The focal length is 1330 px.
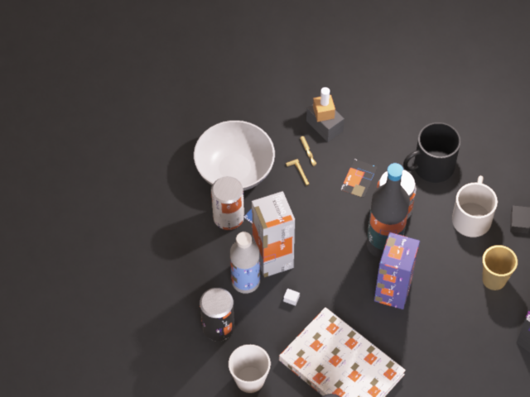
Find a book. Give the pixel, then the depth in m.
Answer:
(340,360), 2.683 m

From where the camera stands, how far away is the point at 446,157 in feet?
9.291

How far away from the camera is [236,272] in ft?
8.909

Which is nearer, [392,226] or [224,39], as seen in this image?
[392,226]

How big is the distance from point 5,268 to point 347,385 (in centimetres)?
76.6

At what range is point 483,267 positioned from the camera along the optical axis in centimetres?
274.0

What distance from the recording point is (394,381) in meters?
2.659

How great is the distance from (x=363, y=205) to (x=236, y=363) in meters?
0.474

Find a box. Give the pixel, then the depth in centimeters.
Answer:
(396,270), 263.1 centimeters

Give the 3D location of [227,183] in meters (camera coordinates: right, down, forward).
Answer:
(-0.079, -0.032, 2.779)

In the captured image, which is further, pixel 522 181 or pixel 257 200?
pixel 522 181

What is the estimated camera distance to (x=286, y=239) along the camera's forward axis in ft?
8.834

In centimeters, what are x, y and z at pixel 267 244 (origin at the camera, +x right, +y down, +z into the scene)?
(0.6, 9.3, 268.3)

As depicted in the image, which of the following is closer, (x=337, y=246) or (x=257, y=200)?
(x=257, y=200)

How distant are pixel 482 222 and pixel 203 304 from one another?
24.48 inches

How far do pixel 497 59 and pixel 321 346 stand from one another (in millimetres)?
848

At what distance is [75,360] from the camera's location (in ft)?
8.897

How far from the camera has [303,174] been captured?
9.585 ft

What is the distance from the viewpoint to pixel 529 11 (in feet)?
10.351
